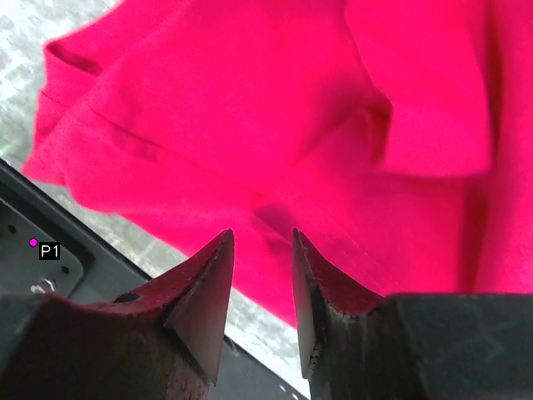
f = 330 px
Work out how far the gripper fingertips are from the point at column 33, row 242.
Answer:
The fingertips are 15.4 centimeters from the point at column 33, row 242.
